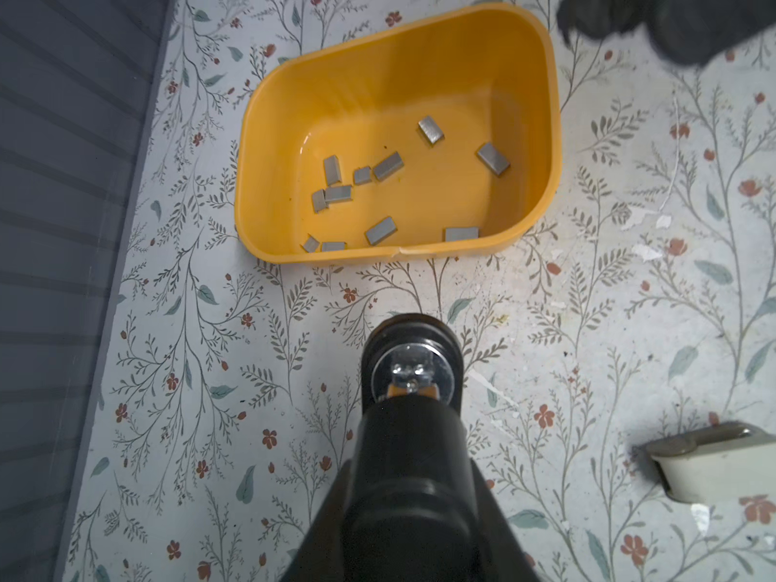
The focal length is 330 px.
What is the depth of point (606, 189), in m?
0.247
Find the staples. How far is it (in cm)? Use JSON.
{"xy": [389, 166], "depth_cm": 29.5}
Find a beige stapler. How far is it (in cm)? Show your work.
Position in the image: (726, 463)
Edges: (723, 423), (736, 498)
Apparent span = √((736 − 723)² + (498 − 423)²) = 76 px
Actual span ≈ 4.2 cm
Depth = focal length × actual span / apparent span = 330 × 4.2 / 76 = 18.2 cm
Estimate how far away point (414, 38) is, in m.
0.247
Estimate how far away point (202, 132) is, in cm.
38.6
